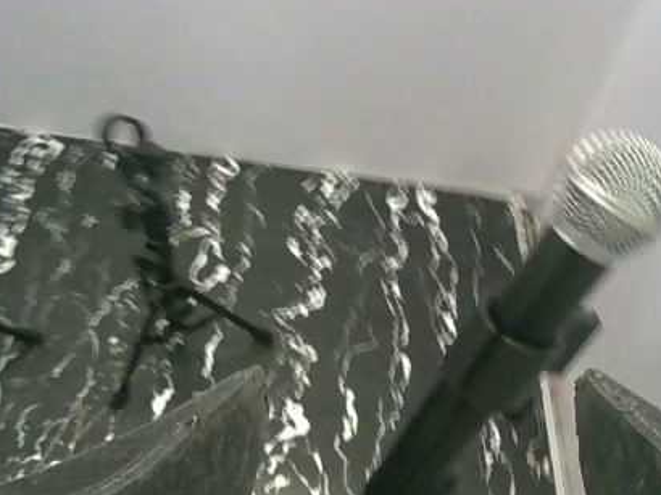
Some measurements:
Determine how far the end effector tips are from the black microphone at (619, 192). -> The fingertips are 139 millimeters from the black microphone at (619, 192).
